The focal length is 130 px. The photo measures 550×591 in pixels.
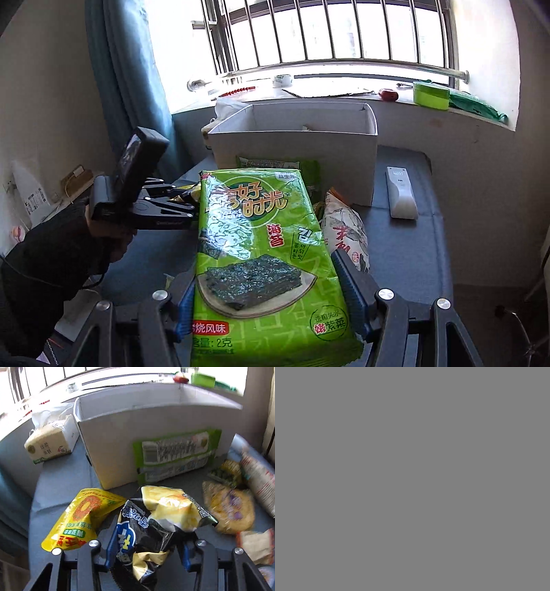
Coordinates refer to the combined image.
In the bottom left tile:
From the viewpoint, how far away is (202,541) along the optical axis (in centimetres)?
7.2

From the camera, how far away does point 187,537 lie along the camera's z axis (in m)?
0.082

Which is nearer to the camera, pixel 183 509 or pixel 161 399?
pixel 183 509

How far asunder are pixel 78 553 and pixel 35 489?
0.251m

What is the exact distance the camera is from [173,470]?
19.5cm

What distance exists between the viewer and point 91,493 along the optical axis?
0.187m

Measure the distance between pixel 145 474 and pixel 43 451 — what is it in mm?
274

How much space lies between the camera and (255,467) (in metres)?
0.146

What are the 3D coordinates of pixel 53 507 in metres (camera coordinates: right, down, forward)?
(-0.149, 0.048, 0.191)

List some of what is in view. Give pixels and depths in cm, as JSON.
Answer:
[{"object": "black-and-yellow snack bag", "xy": [156, 528], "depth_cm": 9.1}]

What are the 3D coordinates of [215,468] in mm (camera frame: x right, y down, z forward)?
(151, -23, 222)

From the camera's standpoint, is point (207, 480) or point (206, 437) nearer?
point (206, 437)

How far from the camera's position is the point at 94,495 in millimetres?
179

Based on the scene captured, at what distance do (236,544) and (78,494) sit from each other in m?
0.248

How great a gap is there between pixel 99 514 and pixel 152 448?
0.105m

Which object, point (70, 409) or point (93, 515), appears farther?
point (70, 409)

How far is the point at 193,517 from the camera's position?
7.9 centimetres

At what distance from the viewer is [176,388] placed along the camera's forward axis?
29.7 cm
